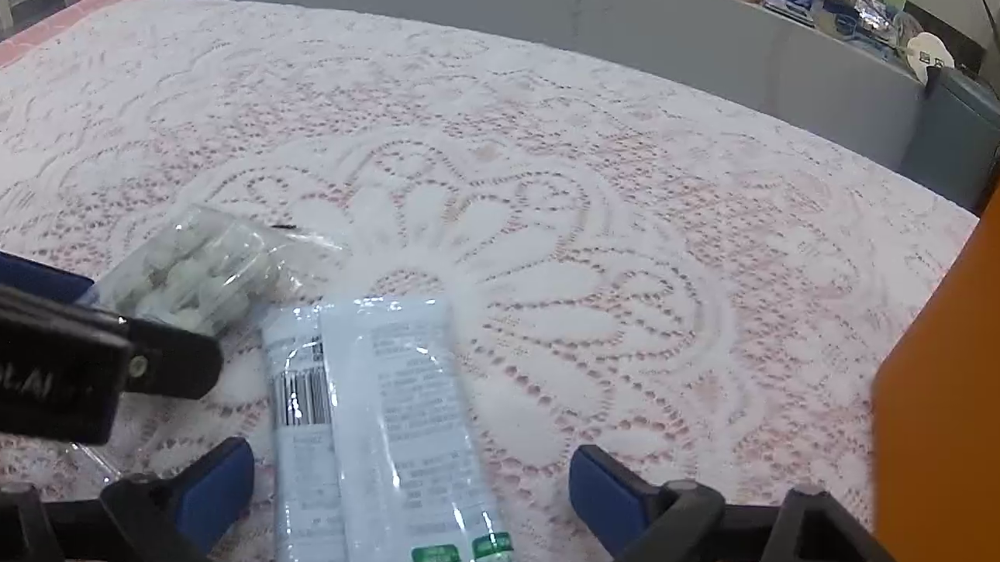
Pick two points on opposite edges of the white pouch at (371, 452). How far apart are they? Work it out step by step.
Actual size ≈ 5.4 cm
Edges: (276, 463), (473, 441)
Size in pixels = √((473 − 276)² + (463 − 441)²) = 198 px
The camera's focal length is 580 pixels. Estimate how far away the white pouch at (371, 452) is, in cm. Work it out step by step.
Distance from the camera = focal length × actual size / size in pixels = 580 × 5.4 / 198 = 15.8 cm
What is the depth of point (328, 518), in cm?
14.1
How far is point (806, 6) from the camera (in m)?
1.184
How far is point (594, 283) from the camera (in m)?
0.220
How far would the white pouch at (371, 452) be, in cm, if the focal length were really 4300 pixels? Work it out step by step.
Distance from the camera = focal length × actual size / size in pixels = 4300 × 5.4 / 198 = 117.3 cm
